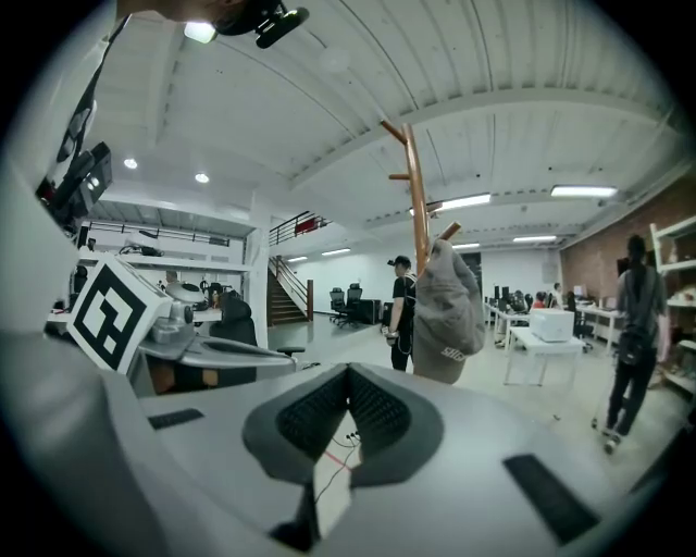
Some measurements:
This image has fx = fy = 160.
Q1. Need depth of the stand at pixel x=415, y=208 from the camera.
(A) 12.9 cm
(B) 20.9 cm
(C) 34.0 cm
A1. C

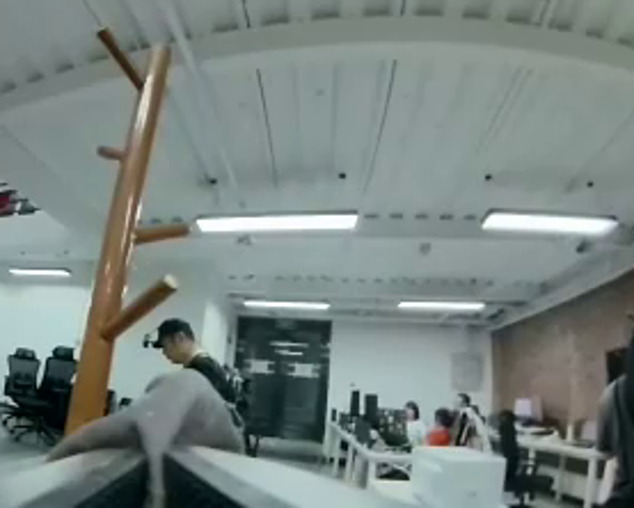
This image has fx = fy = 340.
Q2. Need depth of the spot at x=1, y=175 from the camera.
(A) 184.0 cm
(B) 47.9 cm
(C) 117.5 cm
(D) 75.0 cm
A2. A

